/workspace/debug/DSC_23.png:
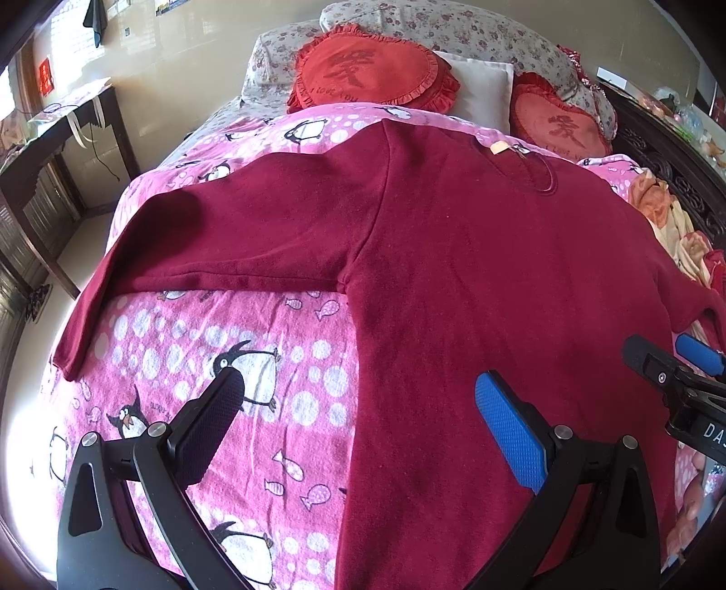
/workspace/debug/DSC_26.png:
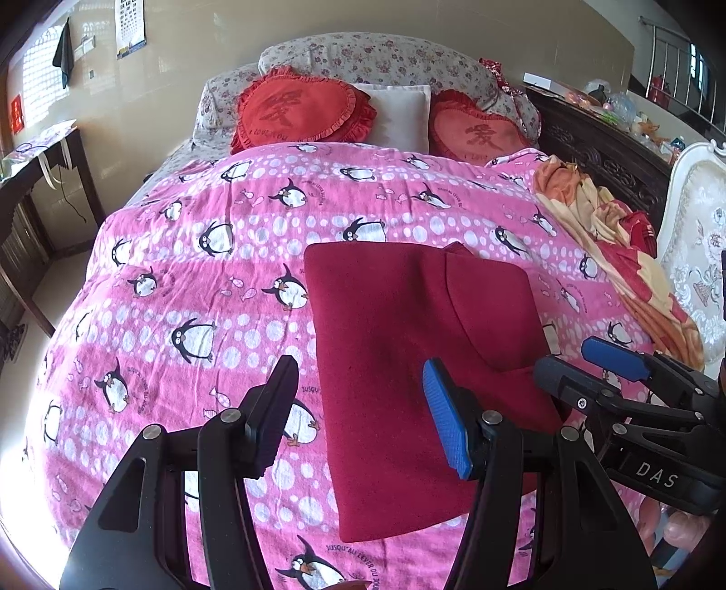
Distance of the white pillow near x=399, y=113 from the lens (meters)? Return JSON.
{"value_m": 0.691}

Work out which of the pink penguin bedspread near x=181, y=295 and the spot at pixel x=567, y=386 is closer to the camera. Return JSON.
{"value": "spot at pixel x=567, y=386"}

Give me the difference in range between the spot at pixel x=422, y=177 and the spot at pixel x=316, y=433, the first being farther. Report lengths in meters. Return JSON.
{"value_m": 0.164}

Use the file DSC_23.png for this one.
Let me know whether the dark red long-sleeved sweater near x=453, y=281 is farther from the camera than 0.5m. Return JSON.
{"value": false}

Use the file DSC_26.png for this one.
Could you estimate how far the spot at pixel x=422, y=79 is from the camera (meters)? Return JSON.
{"value_m": 0.727}

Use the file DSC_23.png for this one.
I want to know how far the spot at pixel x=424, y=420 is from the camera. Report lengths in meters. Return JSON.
{"value_m": 0.162}

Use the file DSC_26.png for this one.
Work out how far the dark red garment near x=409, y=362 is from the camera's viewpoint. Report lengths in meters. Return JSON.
{"value_m": 0.188}

